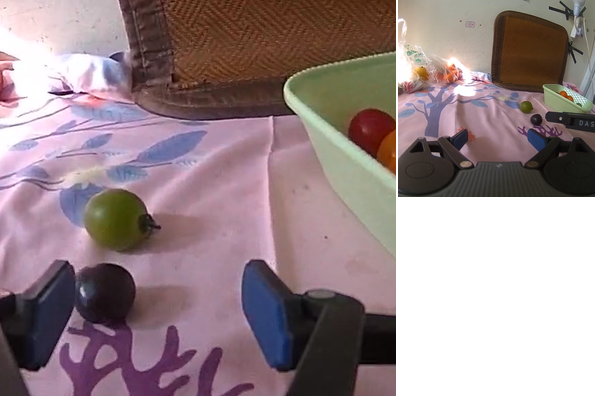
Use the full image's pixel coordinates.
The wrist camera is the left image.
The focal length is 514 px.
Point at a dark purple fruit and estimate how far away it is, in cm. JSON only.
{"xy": [104, 292], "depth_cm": 19.2}
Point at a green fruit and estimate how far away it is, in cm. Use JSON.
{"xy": [114, 219], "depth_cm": 23.0}
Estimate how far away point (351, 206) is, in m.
0.233
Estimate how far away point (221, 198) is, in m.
0.262
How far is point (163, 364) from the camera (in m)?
0.175
